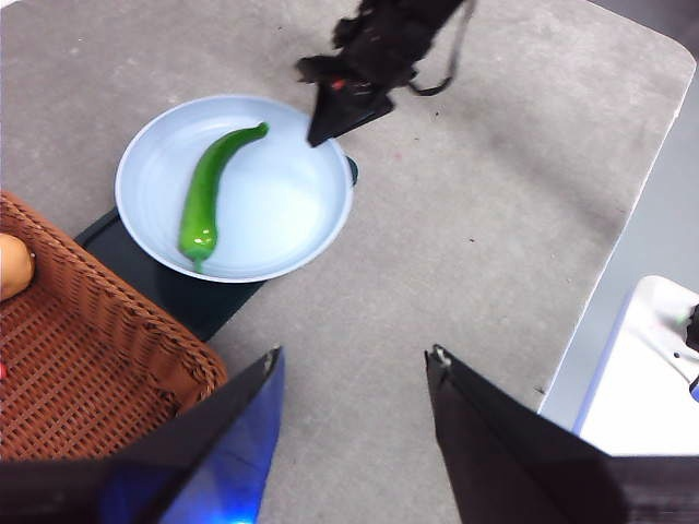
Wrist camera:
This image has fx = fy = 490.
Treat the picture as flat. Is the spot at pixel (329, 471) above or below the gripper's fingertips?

In the picture, the spot at pixel (329, 471) is below the gripper's fingertips.

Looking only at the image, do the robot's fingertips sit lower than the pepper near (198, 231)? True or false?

True.

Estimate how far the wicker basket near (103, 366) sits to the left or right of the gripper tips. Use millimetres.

Estimate: 204 millimeters left.

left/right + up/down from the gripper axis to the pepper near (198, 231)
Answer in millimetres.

It's 142 millimeters left and 57 millimeters down.

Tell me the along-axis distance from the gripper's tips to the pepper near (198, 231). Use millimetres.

Approx. 309 millimeters.

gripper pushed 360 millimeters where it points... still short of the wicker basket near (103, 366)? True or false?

False

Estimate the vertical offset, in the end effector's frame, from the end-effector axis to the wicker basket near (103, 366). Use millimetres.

Approximately 146 millimeters down.

